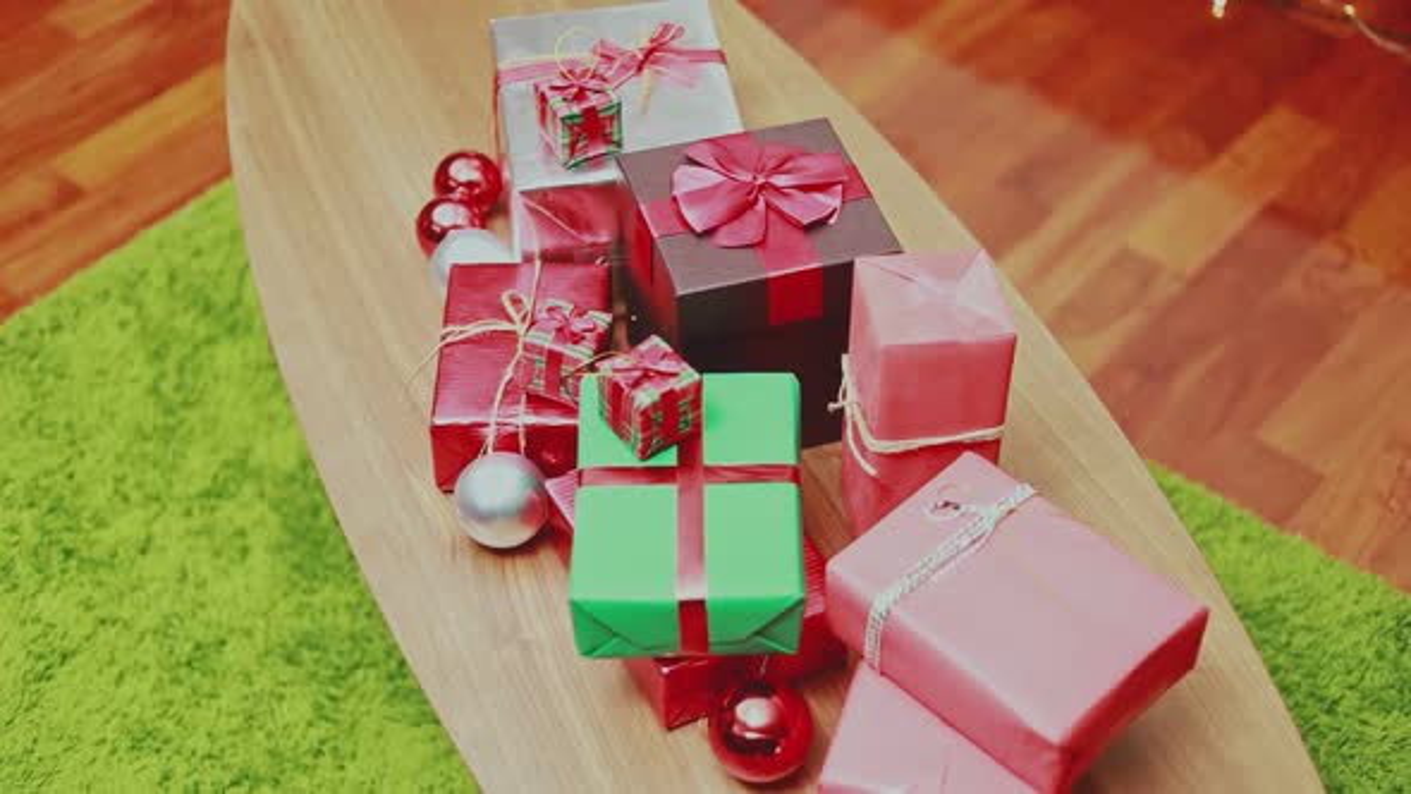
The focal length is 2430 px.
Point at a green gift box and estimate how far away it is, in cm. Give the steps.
Position in the image: (692, 529)
Edges: (632, 654), (768, 374)
Apparent size = √((768 - 632)² + (654 - 374)²) = 311 px
Actual size ≈ 19.5 cm
Distance = focal length × actual size / apparent size = 2430 × 19.5 / 311 = 152.4 cm
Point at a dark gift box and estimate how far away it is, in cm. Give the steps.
Position in the image: (752, 254)
Edges: (704, 142), (833, 438)
Apparent size = √((833 - 704)² + (438 - 142)²) = 323 px
Actual size ≈ 22.0 cm
Distance = focal length × actual size / apparent size = 2430 × 22.0 / 323 = 165.5 cm
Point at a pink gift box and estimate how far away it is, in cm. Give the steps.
Position in the image: (921, 371)
Edges: (866, 529), (955, 252)
Apparent size = √((955 - 866)² + (529 - 252)²) = 291 px
Actual size ≈ 18.6 cm
Distance = focal length × actual size / apparent size = 2430 × 18.6 / 291 = 155.3 cm
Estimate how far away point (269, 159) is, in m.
1.930
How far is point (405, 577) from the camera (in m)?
1.654
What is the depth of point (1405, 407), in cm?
226.6
